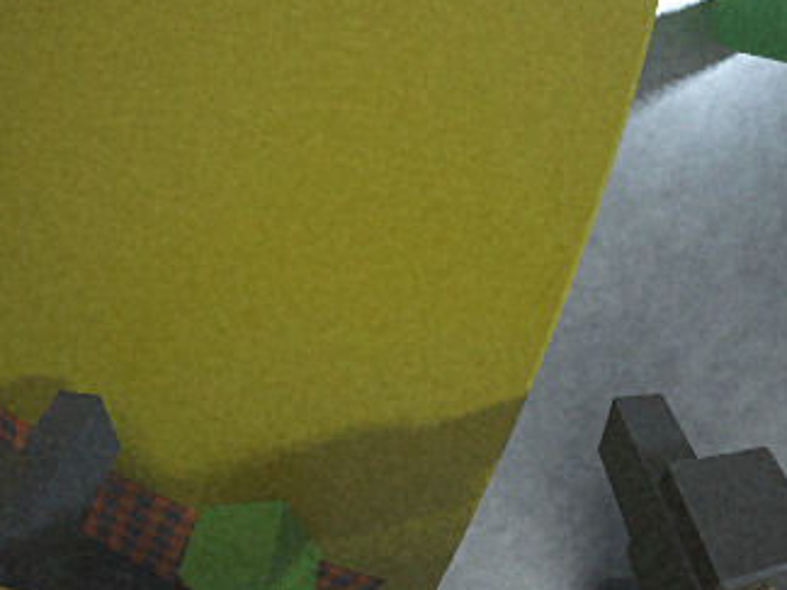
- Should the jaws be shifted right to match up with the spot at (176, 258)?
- No.
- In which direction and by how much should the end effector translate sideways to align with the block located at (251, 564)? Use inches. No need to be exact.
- Left by 1 inch.
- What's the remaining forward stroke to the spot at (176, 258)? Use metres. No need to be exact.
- About 0.01 metres.
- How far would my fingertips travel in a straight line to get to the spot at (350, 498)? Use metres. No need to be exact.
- About 0.03 metres.
